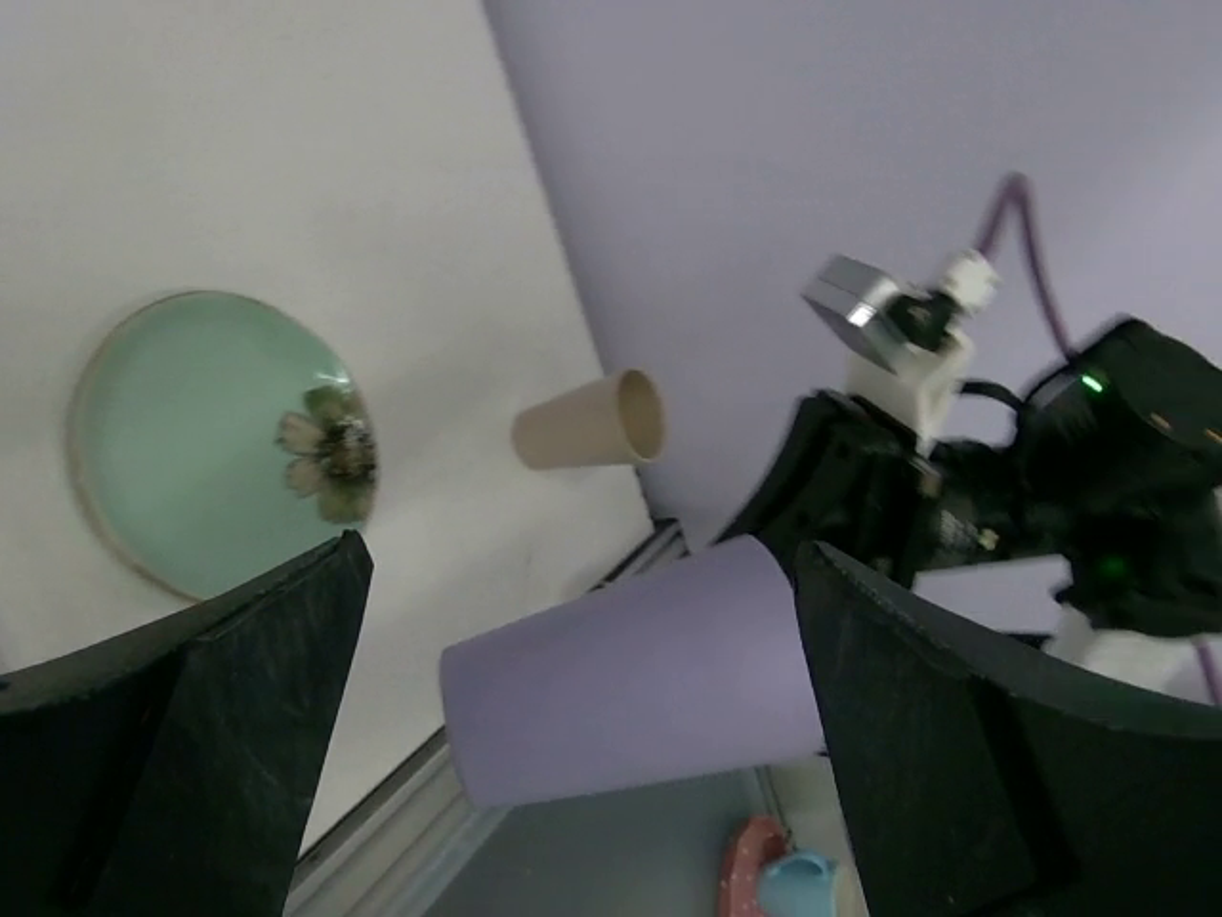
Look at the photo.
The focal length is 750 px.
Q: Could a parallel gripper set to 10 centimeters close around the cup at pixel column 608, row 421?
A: yes
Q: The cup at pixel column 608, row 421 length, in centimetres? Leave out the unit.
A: 14.2
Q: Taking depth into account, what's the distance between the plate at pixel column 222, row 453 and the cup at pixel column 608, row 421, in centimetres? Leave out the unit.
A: 30.3
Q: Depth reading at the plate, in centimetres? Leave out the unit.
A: 46.8
